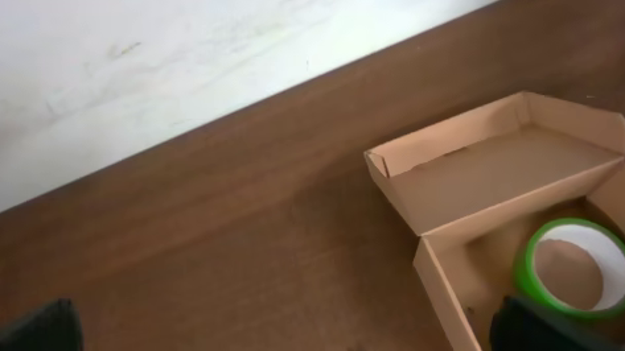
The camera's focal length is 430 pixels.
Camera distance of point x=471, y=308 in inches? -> 17.5
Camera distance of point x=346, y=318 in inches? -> 18.1
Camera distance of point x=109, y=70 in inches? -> 17.8
